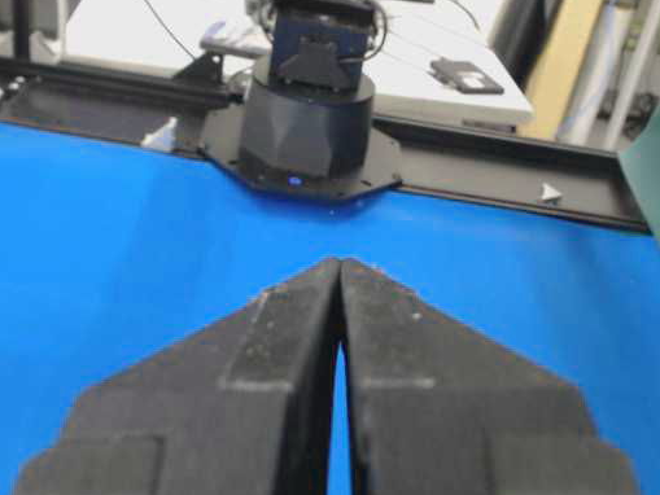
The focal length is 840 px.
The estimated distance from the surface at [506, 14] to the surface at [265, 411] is 231.3 centimeters.
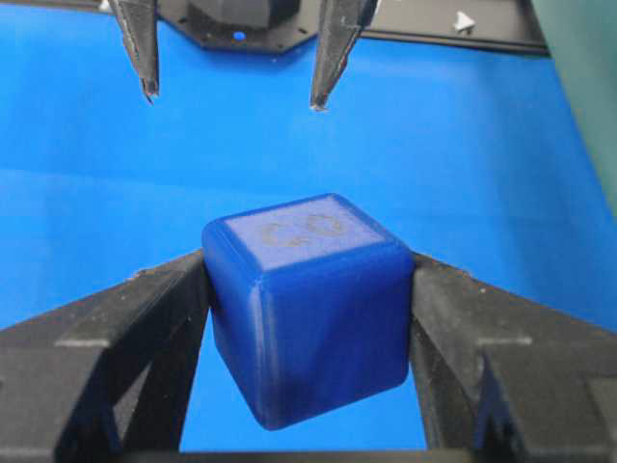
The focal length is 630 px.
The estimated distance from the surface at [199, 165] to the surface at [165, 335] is 46.6 centimeters.
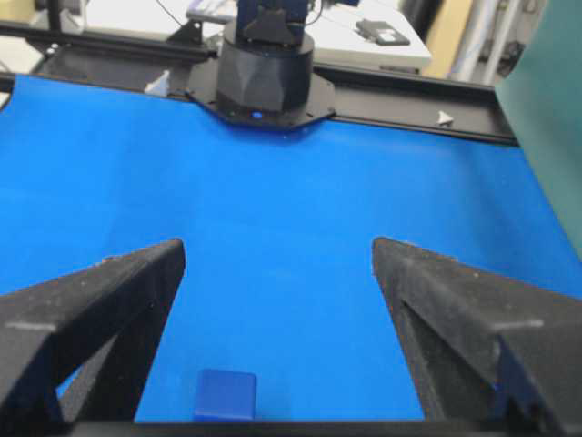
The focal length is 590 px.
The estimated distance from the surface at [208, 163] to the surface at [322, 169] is 13.3 centimeters.
